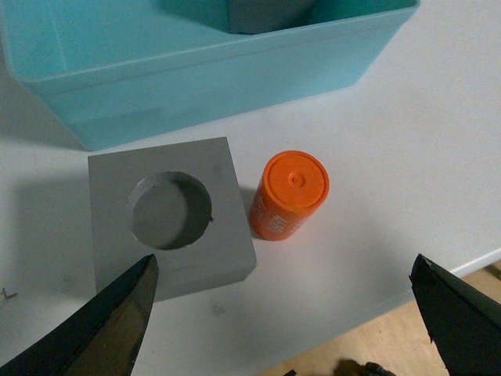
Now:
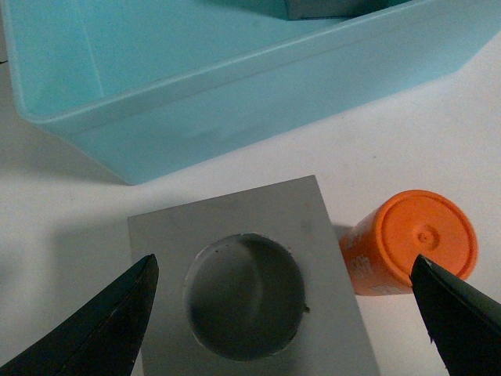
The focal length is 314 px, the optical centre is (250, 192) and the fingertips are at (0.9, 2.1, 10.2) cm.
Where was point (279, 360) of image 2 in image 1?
[190, 249]
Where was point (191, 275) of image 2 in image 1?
[133, 197]
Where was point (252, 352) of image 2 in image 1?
[172, 246]
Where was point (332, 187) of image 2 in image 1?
[252, 162]
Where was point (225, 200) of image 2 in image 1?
[161, 149]
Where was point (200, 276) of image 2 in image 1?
[140, 202]
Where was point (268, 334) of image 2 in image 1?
[185, 237]
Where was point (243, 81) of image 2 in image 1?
[183, 70]
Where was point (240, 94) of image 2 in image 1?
[181, 80]
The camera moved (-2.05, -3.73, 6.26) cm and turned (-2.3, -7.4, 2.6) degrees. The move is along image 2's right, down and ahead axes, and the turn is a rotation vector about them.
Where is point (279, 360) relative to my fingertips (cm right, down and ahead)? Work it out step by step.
In image 1: (190, 249)
Lens distortion: small
Without the rotation = (190, 249) rotated by (2.3, 7.4, -2.6) degrees = (234, 237)
Shift in y = 237 − 360 = -123 px
Pixels from centre = 237 − 192 = 45 px
Depth = (focal length × move down − pixels from centre × move ahead) ÷ shift = (314 × (-3.73) − 45 × 6.26) ÷ (-123) = (-1171.22 − 281.7) ÷ (-123) = -1452.92 ÷ (-123) = 11.8 cm
Right of the camera = (x − centre x) × depth ÷ focal length = (279 − 250) × 11.8 ÷ 314 = 1.1 cm
Down from the camera = (y − centre y) × depth ÷ focal length = (360 − 192) × 11.8 ÷ 314 = 6.3 cm
Offset = (right, down, depth) − fingertips = (1.1, 6.3, 11.8) − (0.9, 2.1, 10.2) = (0.2, 4.2, 1.6) cm
Would the fingertips close on that exact spot? no
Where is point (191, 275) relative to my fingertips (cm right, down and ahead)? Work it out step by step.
In image 1: (133, 197)
Lens distortion: small
Without the rotation = (133, 197) rotated by (2.3, 7.4, -2.6) degrees = (177, 189)
Shift in y = 189 − 275 = -86 px
Pixels from centre = 189 − 192 = -3 px
Depth = (focal length × move down − pixels from centre × move ahead) ÷ shift = (314 × (-3.73) − (-3) × 6.26) ÷ (-86) = (-1171.22 − (-18.78)) ÷ (-86) = -1152.44 ÷ (-86) = 13.4 cm
Right of the camera = (x − centre x) × depth ÷ focal length = (191 − 250) × 13.4 ÷ 314 = -2.5 cm
Down from the camera = (y − centre y) × depth ÷ focal length = (275 − 192) × 13.4 ÷ 314 = 3.5 cm
Offset = (right, down, depth) − fingertips = (-2.5, 3.5, 13.4) − (0.9, 2.1, 10.2) = (-3.4, 1.4, 3.2) cm
Would the fingertips close on that exact spot? no
